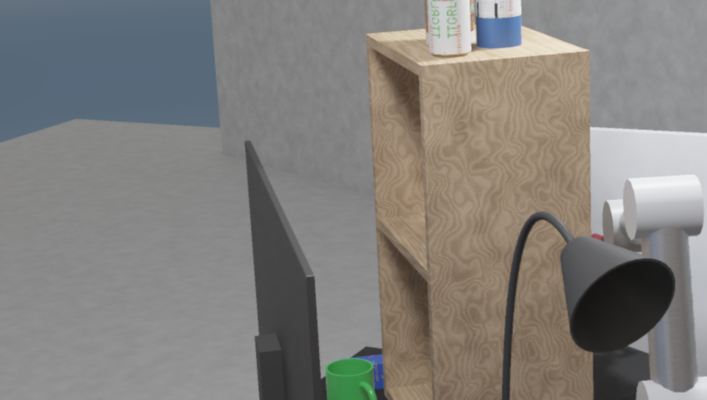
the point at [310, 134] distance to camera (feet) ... 21.1
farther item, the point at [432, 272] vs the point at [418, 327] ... point at [418, 327]
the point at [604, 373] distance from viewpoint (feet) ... 7.3
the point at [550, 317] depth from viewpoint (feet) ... 6.1
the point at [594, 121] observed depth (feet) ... 16.3
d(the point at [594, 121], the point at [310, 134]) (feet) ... 5.8
